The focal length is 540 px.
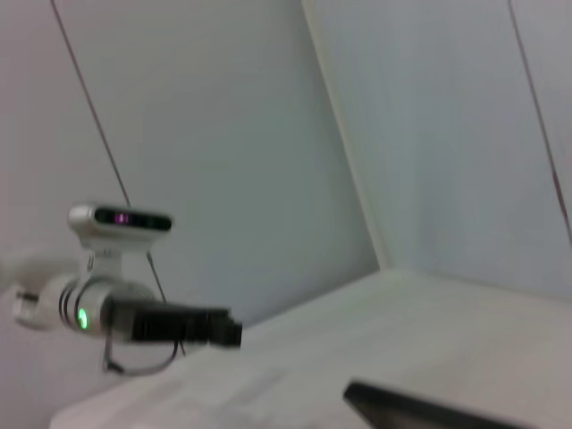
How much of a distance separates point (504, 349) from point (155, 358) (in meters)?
0.502

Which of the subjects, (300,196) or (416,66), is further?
(300,196)

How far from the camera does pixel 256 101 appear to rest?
0.841 meters

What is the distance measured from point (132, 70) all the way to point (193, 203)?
205mm

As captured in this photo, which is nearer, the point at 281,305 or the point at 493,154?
the point at 493,154

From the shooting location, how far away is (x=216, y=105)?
2.669 ft

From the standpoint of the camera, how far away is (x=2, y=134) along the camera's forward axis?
2.269 feet

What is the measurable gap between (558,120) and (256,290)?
515mm

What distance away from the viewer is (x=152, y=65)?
0.764m

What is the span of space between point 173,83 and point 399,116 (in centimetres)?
32.7

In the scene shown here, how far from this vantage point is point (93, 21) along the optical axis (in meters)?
0.723

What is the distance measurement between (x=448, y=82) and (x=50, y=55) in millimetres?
506

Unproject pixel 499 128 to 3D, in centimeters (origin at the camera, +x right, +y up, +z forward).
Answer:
(23.6, 10.0, 62.3)

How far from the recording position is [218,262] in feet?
2.770

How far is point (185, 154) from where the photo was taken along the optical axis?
79.9 cm

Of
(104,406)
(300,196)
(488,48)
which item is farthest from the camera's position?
(300,196)

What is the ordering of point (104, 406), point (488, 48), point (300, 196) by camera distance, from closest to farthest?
point (488, 48) < point (104, 406) < point (300, 196)

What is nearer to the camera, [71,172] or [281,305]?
[71,172]

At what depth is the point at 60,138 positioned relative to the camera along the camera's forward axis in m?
0.721

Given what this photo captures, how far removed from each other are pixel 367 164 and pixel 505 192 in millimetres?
287

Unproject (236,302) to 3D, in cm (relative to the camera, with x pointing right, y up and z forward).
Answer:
(-8.9, -13.9, 86.9)

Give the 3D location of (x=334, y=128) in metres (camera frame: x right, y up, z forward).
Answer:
(0.072, 0.148, 0.908)

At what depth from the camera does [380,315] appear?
74.0 cm
